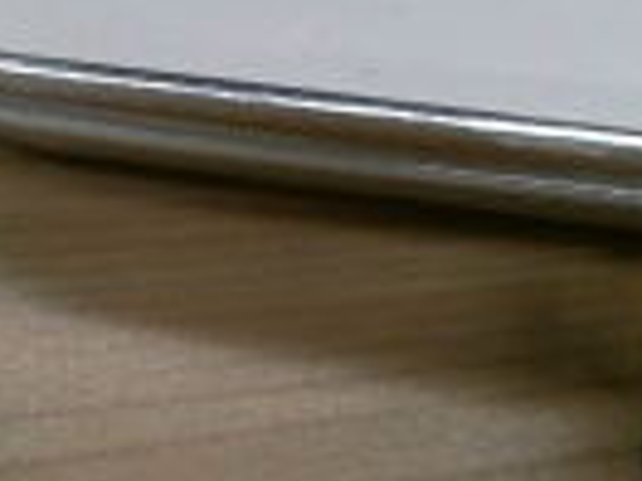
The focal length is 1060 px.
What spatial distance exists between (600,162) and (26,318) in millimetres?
58

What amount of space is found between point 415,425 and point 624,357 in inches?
0.91

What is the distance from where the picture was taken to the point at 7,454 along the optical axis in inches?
3.96

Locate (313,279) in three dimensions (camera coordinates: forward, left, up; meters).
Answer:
(0.113, 0.001, -0.004)

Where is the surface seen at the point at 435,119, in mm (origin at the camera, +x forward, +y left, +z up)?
(95, -10, 11)

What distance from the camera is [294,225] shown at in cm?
11.6

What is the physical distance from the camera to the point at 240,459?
10.3 centimetres

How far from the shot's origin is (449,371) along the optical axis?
0.110m

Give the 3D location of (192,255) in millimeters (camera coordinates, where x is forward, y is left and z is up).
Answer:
(113, 14, -2)

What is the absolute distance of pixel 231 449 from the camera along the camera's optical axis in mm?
104

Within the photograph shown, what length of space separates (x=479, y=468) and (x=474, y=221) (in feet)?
0.090

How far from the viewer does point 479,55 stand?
0.401ft

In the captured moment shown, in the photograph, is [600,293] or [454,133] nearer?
[454,133]

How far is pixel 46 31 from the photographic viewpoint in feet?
0.383

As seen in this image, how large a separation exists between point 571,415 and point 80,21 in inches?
2.66

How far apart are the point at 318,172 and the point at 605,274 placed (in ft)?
0.111

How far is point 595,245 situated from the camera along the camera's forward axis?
0.119 metres

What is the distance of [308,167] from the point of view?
105mm

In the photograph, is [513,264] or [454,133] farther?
[513,264]

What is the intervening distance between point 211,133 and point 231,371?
25mm
